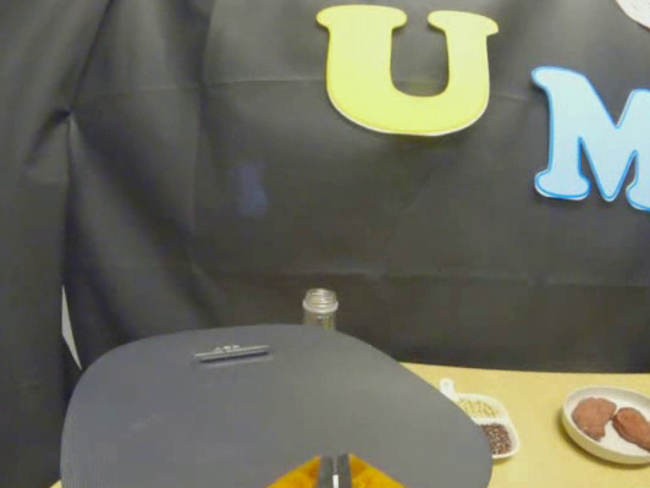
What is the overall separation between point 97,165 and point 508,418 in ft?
3.121

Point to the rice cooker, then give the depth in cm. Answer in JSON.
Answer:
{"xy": [235, 436], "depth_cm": 17.1}

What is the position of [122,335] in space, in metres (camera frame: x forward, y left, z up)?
(0.805, 0.477, -0.234)

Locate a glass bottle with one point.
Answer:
[319, 306]

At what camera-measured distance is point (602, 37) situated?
1.802 ft

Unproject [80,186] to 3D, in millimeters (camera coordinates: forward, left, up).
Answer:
(745, 547, 158)

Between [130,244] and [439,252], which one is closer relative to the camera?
[439,252]

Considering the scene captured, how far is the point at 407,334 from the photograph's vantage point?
687 mm

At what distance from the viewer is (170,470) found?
0.141m

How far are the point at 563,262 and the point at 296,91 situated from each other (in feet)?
1.983

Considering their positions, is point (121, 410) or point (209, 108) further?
point (209, 108)

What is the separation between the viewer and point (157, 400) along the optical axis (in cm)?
19.5

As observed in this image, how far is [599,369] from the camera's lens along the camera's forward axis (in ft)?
2.040

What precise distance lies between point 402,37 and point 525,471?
0.810m

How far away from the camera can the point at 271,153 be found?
0.689m

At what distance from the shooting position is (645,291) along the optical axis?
0.586 m

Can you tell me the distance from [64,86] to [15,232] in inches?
15.21

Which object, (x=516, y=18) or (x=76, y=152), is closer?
(x=516, y=18)

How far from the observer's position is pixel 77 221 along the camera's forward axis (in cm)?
75.7
